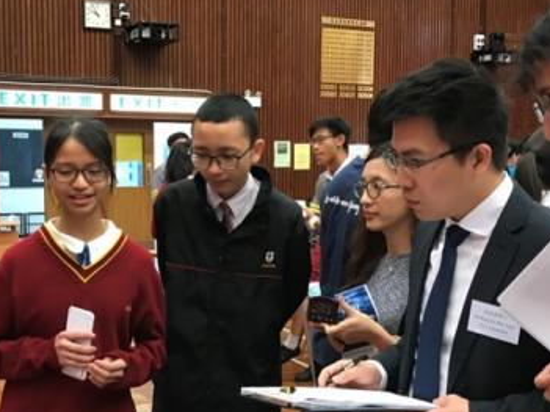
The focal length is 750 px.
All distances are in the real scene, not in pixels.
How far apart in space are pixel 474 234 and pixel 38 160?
8824 millimetres

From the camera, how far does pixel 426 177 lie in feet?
4.71

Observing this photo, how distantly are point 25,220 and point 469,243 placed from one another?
8.89m

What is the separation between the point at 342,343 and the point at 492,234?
0.77 m

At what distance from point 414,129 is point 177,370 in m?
1.03

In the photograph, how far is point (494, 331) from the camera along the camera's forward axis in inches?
53.3

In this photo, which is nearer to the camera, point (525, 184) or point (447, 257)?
point (447, 257)

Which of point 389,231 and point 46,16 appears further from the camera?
point 46,16

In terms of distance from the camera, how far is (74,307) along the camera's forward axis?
181 centimetres

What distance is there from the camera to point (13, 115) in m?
9.21

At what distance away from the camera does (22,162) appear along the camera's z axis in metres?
9.43

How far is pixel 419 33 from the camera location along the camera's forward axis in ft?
40.9

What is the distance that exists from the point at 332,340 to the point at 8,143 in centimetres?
815

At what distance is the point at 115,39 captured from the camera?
10.1 meters

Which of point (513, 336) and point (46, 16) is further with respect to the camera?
point (46, 16)

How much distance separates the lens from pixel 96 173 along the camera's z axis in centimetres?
191

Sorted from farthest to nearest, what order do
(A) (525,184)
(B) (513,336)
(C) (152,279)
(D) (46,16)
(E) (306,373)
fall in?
1. (D) (46,16)
2. (E) (306,373)
3. (A) (525,184)
4. (C) (152,279)
5. (B) (513,336)

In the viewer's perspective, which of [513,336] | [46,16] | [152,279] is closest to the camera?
[513,336]

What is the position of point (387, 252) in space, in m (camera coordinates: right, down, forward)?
(0.33, 0.14, 2.25)

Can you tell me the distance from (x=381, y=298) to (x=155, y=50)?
344 inches

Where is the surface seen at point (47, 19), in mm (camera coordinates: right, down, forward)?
(-2936, -2411, 9602)

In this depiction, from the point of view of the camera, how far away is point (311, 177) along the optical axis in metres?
11.5

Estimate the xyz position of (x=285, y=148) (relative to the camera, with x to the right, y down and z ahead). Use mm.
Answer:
(155, -857, 11249)
